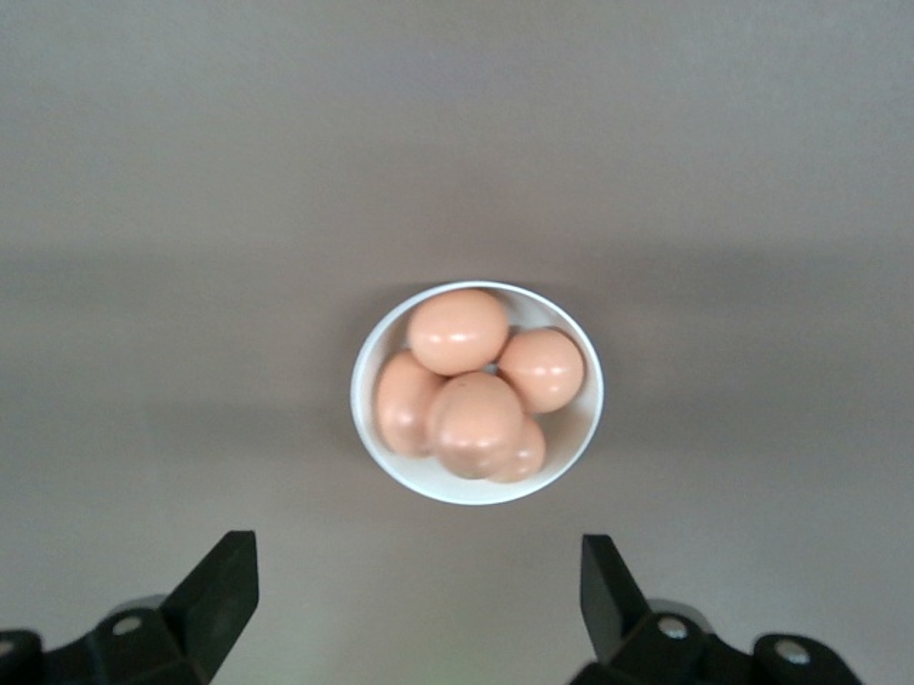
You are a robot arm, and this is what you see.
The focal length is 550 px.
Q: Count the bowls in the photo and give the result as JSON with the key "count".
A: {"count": 1}
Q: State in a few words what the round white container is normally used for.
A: Holding or serving food.
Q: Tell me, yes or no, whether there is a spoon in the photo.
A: No, there isn't.
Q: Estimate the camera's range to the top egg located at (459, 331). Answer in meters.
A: About 0.246 meters from the camera.
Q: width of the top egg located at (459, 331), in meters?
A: It's about 0.047 meters across.
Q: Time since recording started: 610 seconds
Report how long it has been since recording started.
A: It has been 610 seconds since recording started.
